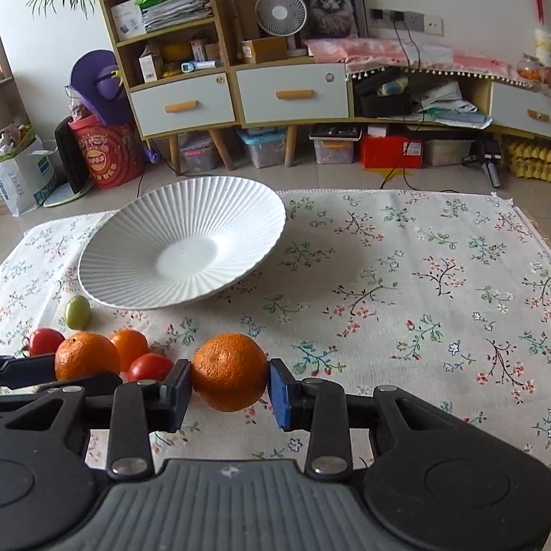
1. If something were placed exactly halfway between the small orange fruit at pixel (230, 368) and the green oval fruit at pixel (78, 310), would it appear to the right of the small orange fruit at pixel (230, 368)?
no
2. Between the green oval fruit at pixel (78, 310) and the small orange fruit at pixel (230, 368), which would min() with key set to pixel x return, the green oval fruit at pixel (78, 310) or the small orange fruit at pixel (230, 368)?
the green oval fruit
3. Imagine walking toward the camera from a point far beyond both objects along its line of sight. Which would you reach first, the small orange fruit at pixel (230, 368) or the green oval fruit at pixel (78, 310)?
the green oval fruit
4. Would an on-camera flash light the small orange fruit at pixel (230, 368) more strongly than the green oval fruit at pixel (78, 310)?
yes
